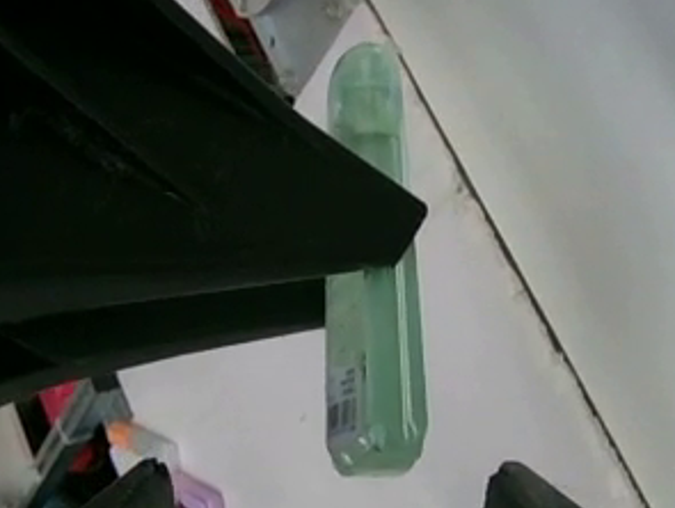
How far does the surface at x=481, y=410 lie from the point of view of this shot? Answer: Approximately 19.4 inches.
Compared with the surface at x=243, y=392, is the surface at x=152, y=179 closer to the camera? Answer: Yes.
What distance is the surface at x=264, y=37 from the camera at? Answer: Approximately 23.5 inches.
